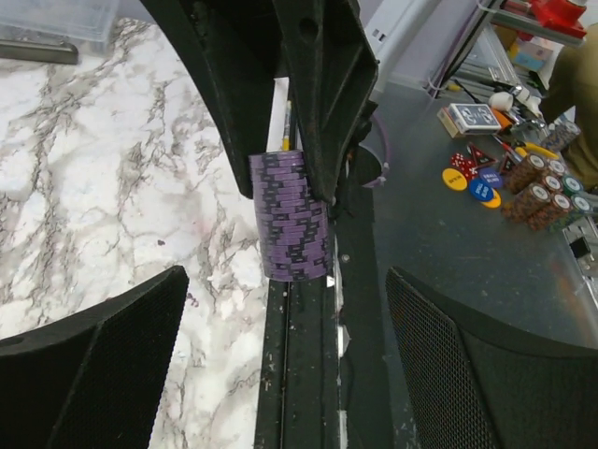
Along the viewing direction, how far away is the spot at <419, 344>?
About 4.3 inches from the camera.
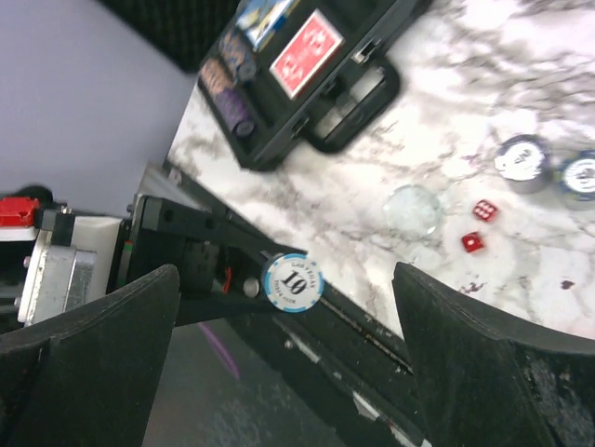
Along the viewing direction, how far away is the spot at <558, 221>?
About 13.3 inches from the camera.
